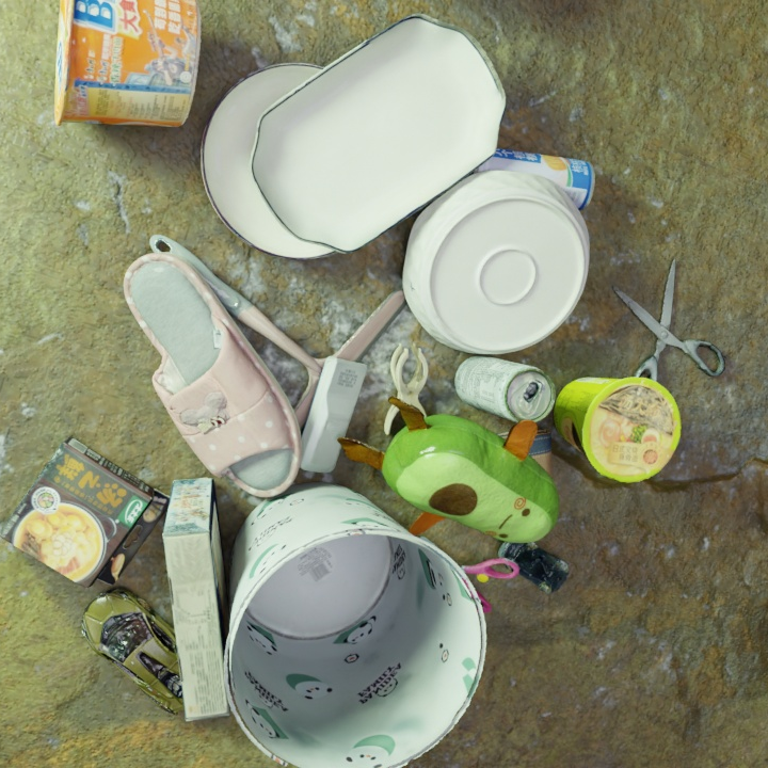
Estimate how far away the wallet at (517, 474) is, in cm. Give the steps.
Opposite edges: (521, 421), (526, 542)
True size ≈ 13.7 cm
Size in the image = sqrt((526 - 521)^2 + (542 - 421)^2) = 121 px
Focal length ≈ 980 px
Distance = focal length * true size / size in the image = 980 * 13.7 / 121 = 111.0 cm
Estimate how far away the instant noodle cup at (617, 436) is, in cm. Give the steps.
Opposite edges: (554, 425), (681, 425)
True size ≈ 13.8 cm
Size in the image = 681 - 554 = 127 px
Distance = focal length * true size / size in the image = 980 * 13.8 / 127 = 106.5 cm
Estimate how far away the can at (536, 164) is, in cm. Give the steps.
Opposite edges: (491, 155), (593, 192)
True size ≈ 11.5 cm
Size in the image = sqrt((593 - 491)^2 + (192 - 155)^2) = 109 px
Distance = focal length * true size / size in the image = 980 * 11.5 / 109 = 103.4 cm
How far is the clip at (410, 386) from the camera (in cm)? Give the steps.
Opposite edges: (398, 344), (389, 435)
True size ≈ 9.8 cm
Size in the image = sqrt((398 - 389)^2 + (435 - 344)^2) = 91 px
Distance = focal length * true size / size in the image = 980 * 9.8 / 91 = 105.5 cm
